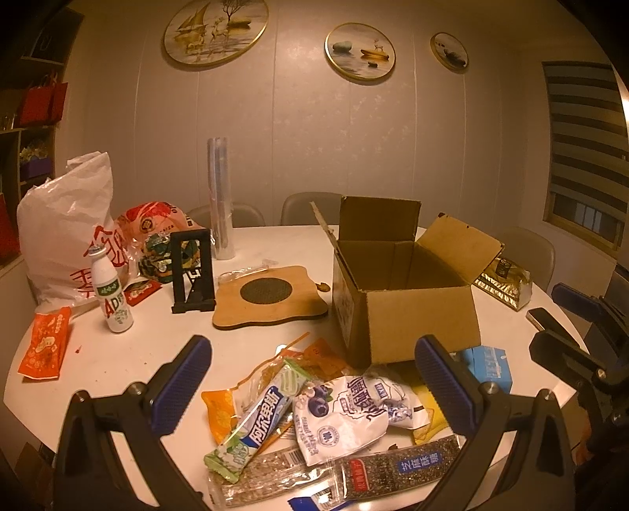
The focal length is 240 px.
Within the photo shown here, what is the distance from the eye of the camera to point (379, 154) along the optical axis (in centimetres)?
116.5

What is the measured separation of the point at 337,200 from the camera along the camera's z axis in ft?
3.890

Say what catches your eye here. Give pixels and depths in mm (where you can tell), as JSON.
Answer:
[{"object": "round white table", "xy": [157, 353], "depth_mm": 269}, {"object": "white plastic bag", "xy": [66, 235]}, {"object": "milk bottle", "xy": [112, 291], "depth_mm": 269}, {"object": "wooden trivet", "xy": [267, 295], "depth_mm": 410}, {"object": "black stand", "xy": [193, 271]}, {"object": "white blueberry packet", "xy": [337, 412], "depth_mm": 194}]

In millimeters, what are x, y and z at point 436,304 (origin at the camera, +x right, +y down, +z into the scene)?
(124, 39, 219)

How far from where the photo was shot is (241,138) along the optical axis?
1.041 meters

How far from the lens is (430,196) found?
1293 millimetres

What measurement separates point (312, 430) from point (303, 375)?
67 mm

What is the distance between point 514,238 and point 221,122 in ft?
5.069

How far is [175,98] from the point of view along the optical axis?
0.871 metres

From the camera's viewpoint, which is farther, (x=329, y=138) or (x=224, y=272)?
(x=329, y=138)

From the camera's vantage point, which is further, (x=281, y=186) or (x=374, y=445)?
(x=281, y=186)

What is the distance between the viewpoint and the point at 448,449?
0.484 ft

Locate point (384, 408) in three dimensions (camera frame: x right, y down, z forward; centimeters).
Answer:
(6.6, 13.2, 18.9)

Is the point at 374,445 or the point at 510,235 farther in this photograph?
the point at 510,235

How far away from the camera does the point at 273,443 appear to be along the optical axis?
0.180m

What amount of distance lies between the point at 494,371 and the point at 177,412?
0.295m

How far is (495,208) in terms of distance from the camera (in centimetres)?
138.1

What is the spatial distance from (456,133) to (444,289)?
4.765 feet
